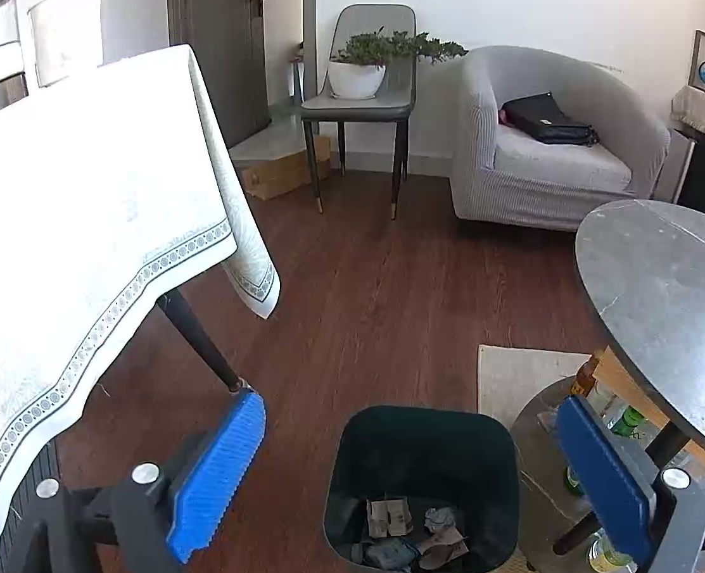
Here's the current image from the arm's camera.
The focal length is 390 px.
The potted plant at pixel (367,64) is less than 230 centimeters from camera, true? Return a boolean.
true
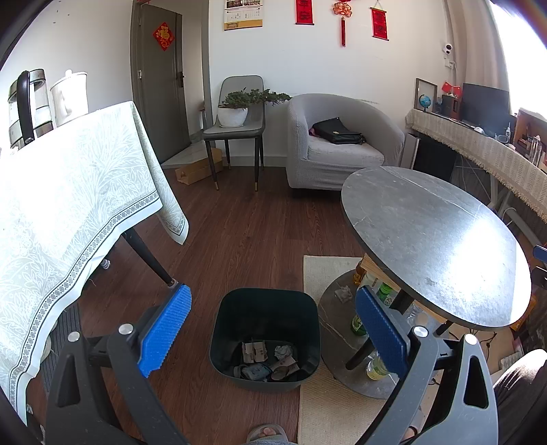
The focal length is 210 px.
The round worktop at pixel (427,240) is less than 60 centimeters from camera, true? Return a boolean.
true
